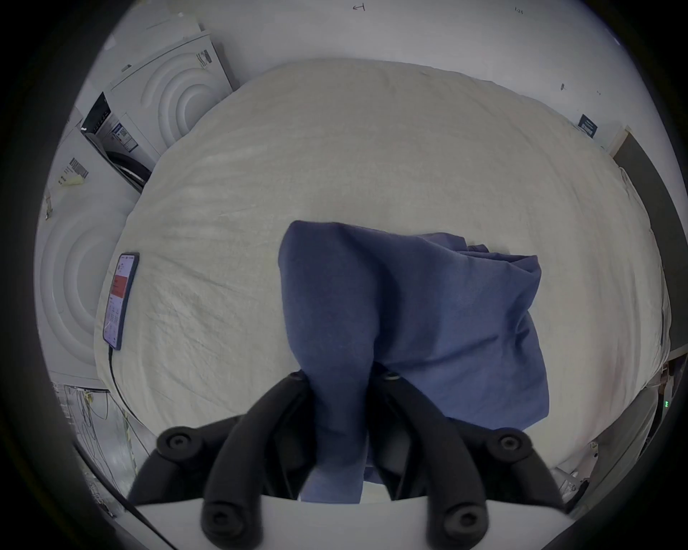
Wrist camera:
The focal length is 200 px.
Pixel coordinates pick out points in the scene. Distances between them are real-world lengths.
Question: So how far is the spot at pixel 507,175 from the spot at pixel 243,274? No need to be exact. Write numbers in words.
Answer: Thirty-nine centimetres.

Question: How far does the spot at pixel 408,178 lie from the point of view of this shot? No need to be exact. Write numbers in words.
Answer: Twenty-two centimetres.

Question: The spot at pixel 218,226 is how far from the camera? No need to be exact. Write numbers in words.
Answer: Twenty-two centimetres.

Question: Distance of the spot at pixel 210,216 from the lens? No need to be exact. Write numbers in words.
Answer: Twenty-three centimetres.

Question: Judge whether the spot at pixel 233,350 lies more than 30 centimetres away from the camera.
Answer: Nope.

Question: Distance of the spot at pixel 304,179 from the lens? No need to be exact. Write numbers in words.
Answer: Twenty-three centimetres.

